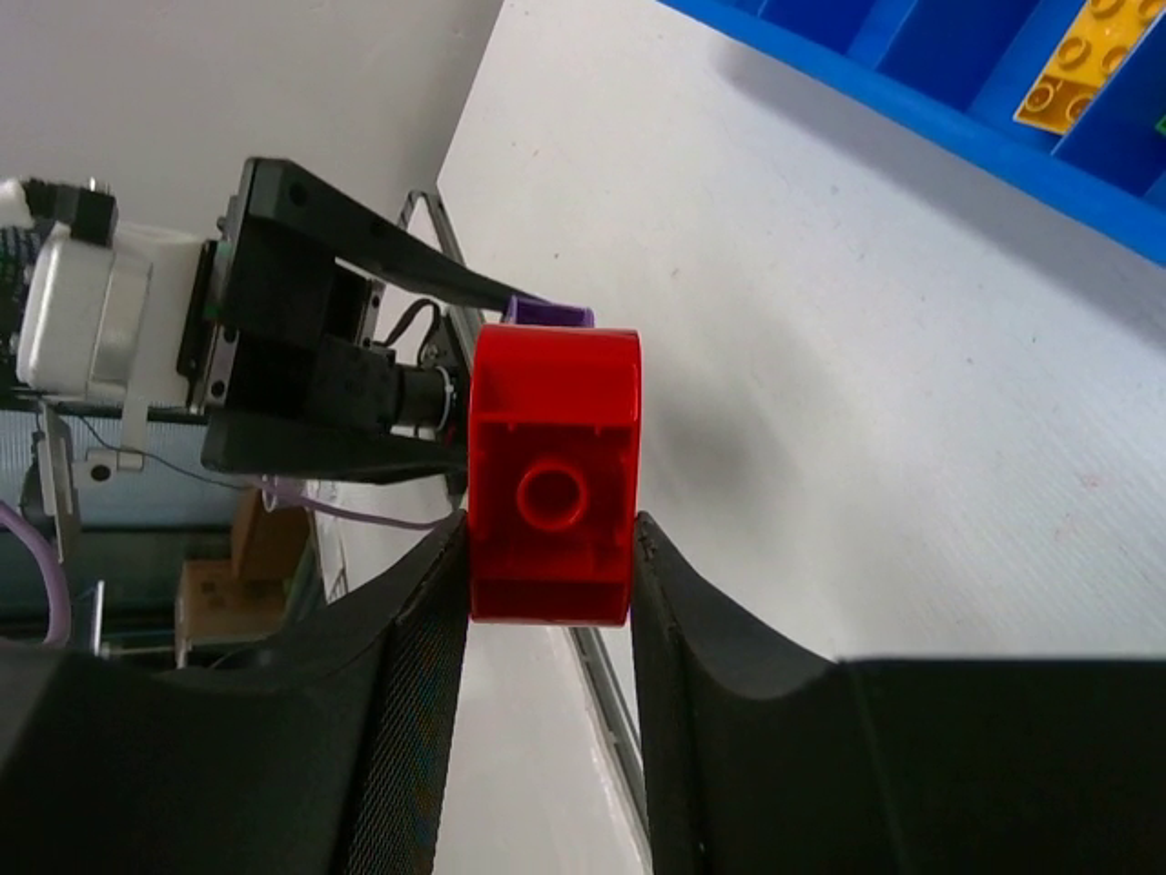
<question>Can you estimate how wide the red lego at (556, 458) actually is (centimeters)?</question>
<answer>3.2 cm</answer>
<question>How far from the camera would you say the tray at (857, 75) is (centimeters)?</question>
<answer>24.1 cm</answer>
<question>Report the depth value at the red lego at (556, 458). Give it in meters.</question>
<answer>0.134 m</answer>
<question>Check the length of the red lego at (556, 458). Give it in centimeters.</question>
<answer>5.7 cm</answer>
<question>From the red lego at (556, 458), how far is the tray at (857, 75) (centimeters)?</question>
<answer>19.5 cm</answer>
